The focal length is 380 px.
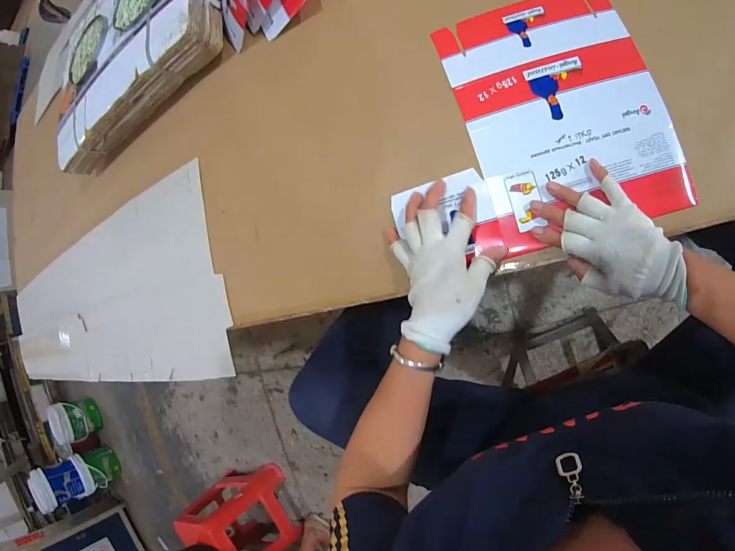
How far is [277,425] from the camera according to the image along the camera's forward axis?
1.513 metres

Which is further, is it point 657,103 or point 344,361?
point 344,361

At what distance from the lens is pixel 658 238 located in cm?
28.9

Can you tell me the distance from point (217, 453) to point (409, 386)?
1.803m

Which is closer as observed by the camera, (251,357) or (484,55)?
(484,55)

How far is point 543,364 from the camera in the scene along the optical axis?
1044 mm

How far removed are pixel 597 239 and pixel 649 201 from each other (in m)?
0.079

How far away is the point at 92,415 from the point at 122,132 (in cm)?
280.8

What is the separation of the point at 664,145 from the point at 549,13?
20.3 centimetres

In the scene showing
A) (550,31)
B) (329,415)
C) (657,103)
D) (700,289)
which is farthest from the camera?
(329,415)

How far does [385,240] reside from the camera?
45.3 centimetres

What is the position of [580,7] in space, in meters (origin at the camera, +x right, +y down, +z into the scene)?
(0.253, -0.324, 0.323)

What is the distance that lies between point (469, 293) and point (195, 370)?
51.7 cm

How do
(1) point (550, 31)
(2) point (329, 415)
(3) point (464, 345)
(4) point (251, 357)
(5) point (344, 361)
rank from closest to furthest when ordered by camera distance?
(1) point (550, 31) → (2) point (329, 415) → (5) point (344, 361) → (3) point (464, 345) → (4) point (251, 357)

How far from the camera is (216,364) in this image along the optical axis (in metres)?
0.604

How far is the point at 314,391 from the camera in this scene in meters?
0.520

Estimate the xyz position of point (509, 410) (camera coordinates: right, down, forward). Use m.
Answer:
(0.173, 0.167, 0.428)

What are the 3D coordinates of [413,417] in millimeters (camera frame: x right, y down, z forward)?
(45, 142, 362)

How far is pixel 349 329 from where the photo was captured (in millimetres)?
633

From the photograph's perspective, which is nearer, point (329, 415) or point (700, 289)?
point (700, 289)

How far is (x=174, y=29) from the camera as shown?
454 millimetres

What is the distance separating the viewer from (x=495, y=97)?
38.2 centimetres

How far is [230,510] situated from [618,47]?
1733mm
